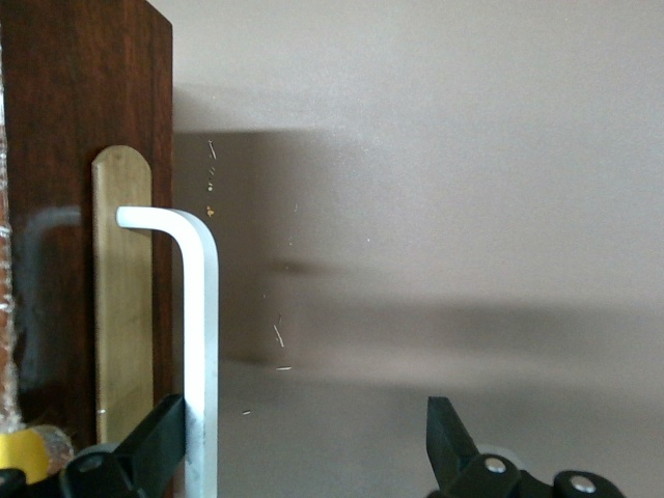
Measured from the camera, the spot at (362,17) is 26.2cm away.
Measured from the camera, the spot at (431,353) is 27.4cm away.
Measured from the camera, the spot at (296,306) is 28.8cm away.
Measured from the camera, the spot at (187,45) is 28.4cm away.
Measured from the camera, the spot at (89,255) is 14.6cm away.
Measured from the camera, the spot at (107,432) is 14.9cm away.
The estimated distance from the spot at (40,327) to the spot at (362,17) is 25.0cm.
